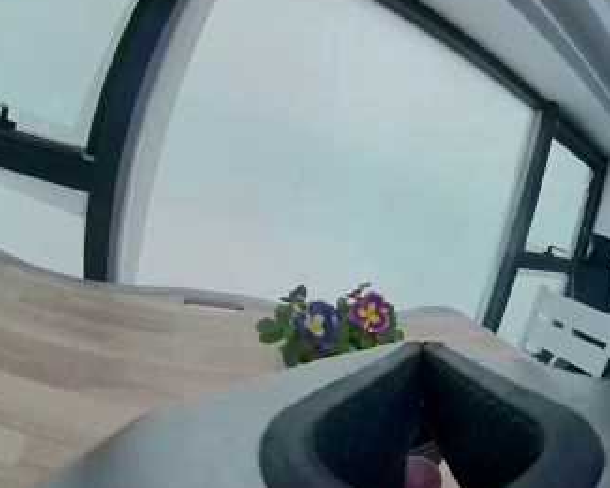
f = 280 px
**Question:** What's the distance between the spot at (562, 70) and the spot at (261, 355), in cm? Roughly is fine. Digits only.
**Answer:** 142

**Question:** So how far away from us is the spot at (582, 143) in this picture, in cm? Roughly is fine. Digits only.
**Answer:** 108

**Question:** Seen from the camera, which is farther off, the spot at (505, 177) or the spot at (216, 57)?
**Answer:** spot at (505, 177)

**Question:** Let me know the depth of the spot at (231, 256). (Unit: cm) Roughly is fine. Digits only.
**Answer:** 97

**Question:** How far do you reckon the spot at (582, 143) is from the spot at (231, 256), in cm? Roughly is fine. Digits only.
**Answer:** 199

**Question:** what depth is the spot at (261, 355) at
(Unit: cm) Roughly is fine. Digits only.
**Answer:** 48

**Question:** Which one is deeper in the image, the spot at (579, 224) or the spot at (562, 70)?
**Answer:** spot at (579, 224)

